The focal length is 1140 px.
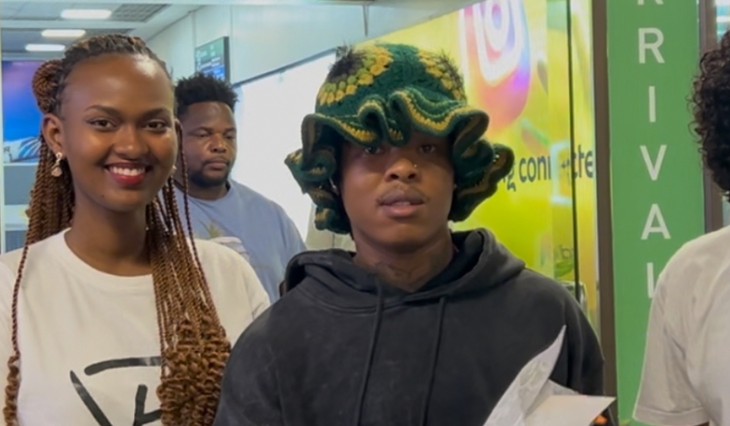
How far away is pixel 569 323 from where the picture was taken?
1.35 meters

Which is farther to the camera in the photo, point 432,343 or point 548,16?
point 548,16

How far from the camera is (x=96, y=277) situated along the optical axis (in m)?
1.75

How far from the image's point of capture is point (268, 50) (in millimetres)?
8425

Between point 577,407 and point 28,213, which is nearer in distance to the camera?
point 577,407

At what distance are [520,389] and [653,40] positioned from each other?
98.8 inches

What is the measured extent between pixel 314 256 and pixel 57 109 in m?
0.58

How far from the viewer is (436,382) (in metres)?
1.29

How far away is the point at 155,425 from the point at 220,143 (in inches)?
88.6

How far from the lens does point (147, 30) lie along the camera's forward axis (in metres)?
9.06

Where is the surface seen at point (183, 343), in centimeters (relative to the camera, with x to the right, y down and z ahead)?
(-26, 19, 169)

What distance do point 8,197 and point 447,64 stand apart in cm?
327

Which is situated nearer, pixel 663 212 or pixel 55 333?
pixel 55 333

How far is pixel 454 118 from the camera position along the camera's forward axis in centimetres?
129

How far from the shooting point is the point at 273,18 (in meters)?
8.13

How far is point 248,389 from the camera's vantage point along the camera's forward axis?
1.33 m

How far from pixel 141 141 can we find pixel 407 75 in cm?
56

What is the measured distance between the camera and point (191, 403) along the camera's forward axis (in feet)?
5.45

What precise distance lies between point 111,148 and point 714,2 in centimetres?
230

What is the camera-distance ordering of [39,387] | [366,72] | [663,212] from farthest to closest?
1. [663,212]
2. [39,387]
3. [366,72]

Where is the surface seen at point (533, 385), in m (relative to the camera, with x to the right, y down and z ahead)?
(0.17, 0.17, 1.15)

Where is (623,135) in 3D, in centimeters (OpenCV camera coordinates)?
(80, -24, 347)

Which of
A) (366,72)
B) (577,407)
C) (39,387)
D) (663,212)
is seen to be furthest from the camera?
(663,212)
